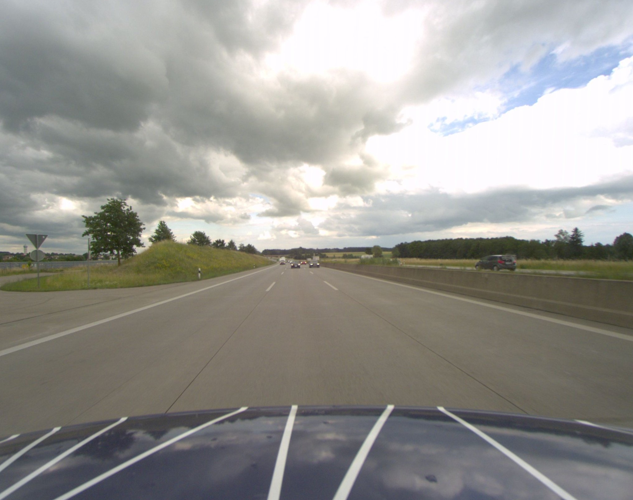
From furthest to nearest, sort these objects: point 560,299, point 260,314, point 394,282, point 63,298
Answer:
1. point 394,282
2. point 63,298
3. point 260,314
4. point 560,299

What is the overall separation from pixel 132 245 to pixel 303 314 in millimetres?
38861

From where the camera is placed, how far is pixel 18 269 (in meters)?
40.9

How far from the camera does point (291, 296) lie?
12.5 metres

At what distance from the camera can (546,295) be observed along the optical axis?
4183mm

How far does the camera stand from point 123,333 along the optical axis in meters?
6.56

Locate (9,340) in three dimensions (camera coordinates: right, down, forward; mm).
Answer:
(-7172, 2103, 5982)

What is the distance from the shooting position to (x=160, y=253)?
110 ft

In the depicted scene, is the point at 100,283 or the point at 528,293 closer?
the point at 528,293

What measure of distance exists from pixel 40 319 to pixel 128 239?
36232 millimetres

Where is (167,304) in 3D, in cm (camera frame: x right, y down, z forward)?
(-619, 224, 1119)

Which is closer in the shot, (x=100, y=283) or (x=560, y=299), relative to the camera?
(x=560, y=299)

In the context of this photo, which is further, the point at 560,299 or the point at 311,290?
the point at 311,290

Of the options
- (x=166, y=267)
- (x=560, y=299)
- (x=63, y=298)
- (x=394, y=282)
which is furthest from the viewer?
(x=166, y=267)

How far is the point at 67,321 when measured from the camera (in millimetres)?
8049

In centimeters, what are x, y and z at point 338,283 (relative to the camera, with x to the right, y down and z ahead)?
(133, 223, 1885)

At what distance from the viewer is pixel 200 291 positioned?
1552 centimetres

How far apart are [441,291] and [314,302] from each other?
6013 millimetres

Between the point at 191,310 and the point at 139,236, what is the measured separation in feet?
121

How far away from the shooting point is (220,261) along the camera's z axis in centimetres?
5275

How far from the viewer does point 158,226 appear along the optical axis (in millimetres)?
60536

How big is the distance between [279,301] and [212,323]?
3.83 metres

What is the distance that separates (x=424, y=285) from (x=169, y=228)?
199 feet
